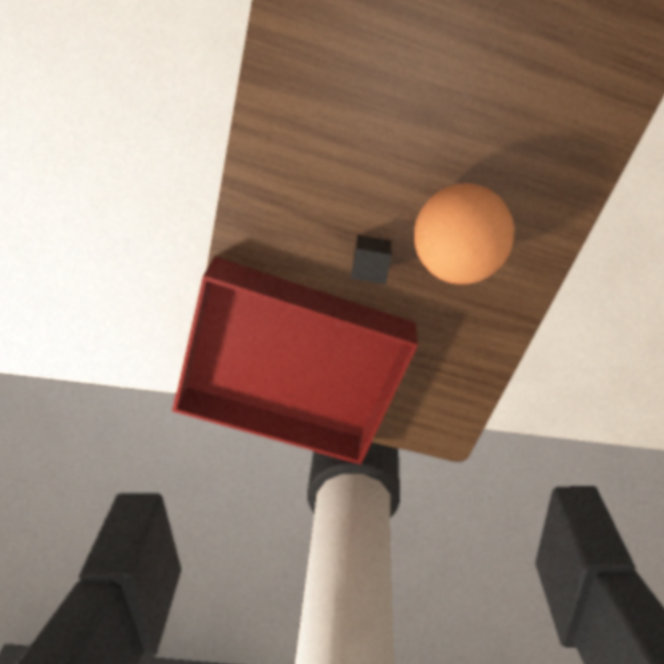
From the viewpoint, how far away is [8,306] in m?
0.489

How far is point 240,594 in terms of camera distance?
75.67 inches

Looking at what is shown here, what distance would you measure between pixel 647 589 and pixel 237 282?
367mm

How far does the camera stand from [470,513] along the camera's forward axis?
1.663 metres

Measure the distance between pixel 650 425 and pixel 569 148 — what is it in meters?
0.269

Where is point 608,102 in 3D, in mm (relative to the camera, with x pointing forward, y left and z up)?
(375, -181, 150)

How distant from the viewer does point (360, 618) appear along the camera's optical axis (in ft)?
1.303

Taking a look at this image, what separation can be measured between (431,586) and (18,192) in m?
1.770

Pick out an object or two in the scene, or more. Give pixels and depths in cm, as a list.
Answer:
- tray (291, 362): 49.3 cm
- block (372, 259): 41.4 cm
- ball (463, 233): 36.1 cm

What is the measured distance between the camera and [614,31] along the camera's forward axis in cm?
35.5

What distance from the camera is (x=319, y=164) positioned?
411 mm

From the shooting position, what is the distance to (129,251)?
45.7 centimetres

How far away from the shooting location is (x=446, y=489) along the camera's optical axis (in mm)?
1620

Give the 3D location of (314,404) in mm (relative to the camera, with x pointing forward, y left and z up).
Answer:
(514, 15, -65)

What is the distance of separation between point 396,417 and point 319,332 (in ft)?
0.365
